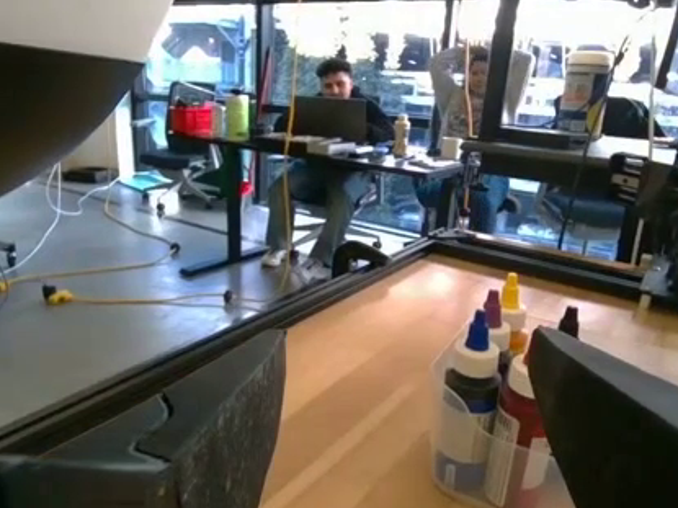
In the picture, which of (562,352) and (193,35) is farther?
(193,35)

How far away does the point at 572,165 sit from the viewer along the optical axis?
3.296 feet

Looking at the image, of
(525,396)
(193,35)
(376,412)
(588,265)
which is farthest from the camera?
(193,35)

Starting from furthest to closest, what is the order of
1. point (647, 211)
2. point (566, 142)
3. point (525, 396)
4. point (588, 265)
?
point (566, 142) > point (588, 265) > point (647, 211) > point (525, 396)

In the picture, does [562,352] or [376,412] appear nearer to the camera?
[562,352]

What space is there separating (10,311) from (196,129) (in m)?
1.24

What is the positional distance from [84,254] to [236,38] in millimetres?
2043

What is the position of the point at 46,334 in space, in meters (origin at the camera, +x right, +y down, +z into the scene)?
(-1.264, 0.347, 2.314)

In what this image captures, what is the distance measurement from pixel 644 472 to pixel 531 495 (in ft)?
0.91

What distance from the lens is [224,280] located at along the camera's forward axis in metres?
3.05

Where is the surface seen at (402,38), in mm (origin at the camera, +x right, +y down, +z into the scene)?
(412, -1387, 3388)

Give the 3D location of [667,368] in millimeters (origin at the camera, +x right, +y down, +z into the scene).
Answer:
(330, 115, 515)

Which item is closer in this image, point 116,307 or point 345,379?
point 345,379

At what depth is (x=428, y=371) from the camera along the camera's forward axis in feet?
1.60

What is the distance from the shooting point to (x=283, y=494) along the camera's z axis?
0.33 metres

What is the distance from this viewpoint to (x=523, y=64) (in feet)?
3.70

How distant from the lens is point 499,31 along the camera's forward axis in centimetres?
106.8

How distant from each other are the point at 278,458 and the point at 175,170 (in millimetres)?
4788

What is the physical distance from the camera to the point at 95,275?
2.99 m

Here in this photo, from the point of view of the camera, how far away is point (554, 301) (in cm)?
66.7

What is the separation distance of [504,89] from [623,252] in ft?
1.34

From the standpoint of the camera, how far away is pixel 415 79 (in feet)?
11.06

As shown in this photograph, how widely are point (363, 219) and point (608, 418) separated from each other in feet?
11.33
